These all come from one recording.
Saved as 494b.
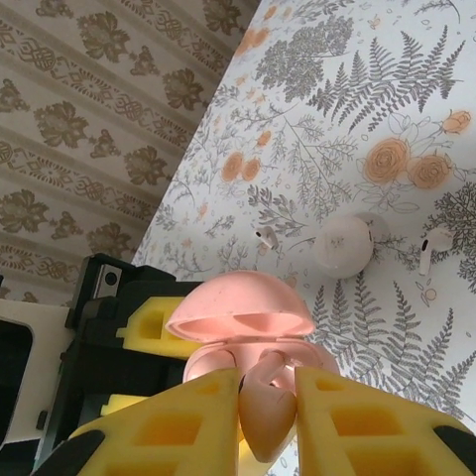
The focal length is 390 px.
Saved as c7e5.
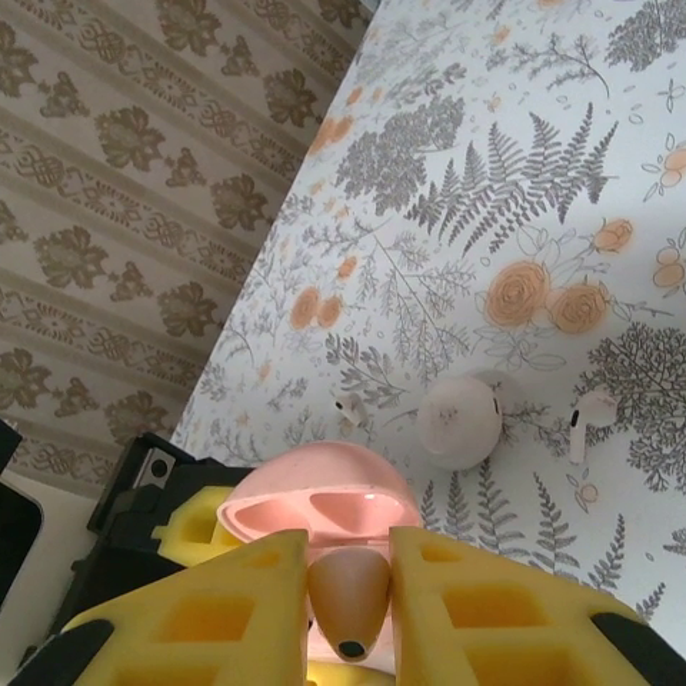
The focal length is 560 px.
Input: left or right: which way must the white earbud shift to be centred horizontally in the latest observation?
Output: Left
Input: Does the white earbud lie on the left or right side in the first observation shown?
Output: Right
